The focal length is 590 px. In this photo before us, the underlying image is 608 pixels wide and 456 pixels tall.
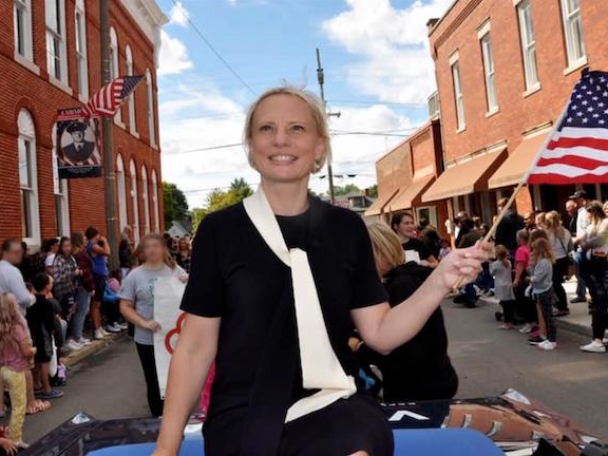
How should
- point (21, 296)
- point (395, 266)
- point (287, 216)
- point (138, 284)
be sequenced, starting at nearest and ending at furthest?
1. point (287, 216)
2. point (395, 266)
3. point (138, 284)
4. point (21, 296)

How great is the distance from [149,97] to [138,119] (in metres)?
2.81

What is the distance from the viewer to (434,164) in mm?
25019

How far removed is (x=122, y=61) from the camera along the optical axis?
21485mm

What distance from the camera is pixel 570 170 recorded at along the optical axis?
2991 mm

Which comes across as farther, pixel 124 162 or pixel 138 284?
pixel 124 162

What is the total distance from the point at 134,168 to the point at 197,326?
21710 millimetres

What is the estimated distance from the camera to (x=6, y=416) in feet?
21.4

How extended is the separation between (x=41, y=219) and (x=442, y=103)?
613 inches

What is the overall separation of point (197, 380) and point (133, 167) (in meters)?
21.6

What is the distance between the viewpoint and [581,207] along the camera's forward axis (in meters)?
11.2

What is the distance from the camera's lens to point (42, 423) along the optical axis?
20.4ft

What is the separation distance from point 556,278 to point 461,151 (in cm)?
1151

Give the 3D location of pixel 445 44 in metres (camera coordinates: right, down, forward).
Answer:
(5.22, -6.75, 22.09)

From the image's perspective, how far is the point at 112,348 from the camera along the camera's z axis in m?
10.6

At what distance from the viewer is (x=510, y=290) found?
1046 cm

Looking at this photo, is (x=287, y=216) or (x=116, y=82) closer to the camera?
(x=287, y=216)

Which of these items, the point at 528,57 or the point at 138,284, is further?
the point at 528,57

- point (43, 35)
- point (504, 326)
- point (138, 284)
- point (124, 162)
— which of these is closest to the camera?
point (138, 284)

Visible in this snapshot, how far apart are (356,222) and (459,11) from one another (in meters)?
20.4

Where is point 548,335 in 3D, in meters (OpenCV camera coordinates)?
(3.56, 1.56, 8.79)

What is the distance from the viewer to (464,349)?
352 inches

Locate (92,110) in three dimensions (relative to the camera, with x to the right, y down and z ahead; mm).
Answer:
(-4236, -2355, 11724)
